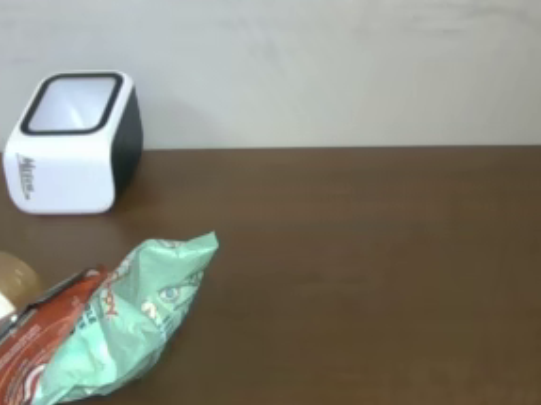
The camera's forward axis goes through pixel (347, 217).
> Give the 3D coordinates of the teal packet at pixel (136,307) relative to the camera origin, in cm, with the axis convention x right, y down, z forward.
[-11.3, 4.8, 32.9]
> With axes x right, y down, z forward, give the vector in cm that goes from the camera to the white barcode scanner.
[-22.1, -5.7, 49.5]
